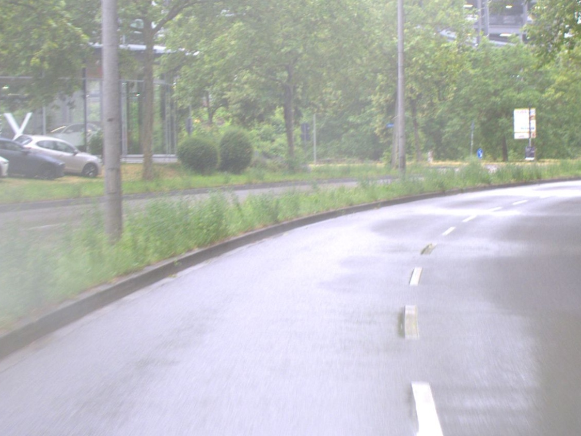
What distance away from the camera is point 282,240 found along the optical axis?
2865 cm

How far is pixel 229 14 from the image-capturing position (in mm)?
61735

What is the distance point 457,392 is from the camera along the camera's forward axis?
37.6ft

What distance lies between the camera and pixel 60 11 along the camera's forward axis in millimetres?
47147

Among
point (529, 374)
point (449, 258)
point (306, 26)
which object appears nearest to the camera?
point (529, 374)

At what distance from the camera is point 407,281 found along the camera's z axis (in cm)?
2088

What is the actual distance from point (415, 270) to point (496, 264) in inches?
69.4

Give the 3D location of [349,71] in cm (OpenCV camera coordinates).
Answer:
(259, -634, 7698)

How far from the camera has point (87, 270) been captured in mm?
18137

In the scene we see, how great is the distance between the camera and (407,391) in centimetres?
1147

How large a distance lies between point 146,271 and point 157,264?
23.9 inches

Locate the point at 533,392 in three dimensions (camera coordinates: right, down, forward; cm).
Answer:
(157, 112, 1147)

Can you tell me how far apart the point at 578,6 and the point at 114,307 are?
49554 mm

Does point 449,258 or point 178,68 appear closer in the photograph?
point 449,258

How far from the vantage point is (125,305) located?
56.2ft

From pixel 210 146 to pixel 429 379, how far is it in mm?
65155

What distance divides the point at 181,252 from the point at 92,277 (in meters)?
4.98

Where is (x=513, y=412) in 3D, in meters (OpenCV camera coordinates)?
(1.33, 1.15, 10.61)

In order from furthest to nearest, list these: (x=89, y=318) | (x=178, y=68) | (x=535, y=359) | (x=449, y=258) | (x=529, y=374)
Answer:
(x=178, y=68) > (x=449, y=258) > (x=89, y=318) > (x=535, y=359) > (x=529, y=374)

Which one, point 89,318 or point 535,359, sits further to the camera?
point 89,318

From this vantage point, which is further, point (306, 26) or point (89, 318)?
point (306, 26)

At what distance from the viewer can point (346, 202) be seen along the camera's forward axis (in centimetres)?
3980

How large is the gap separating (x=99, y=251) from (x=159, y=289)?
845mm
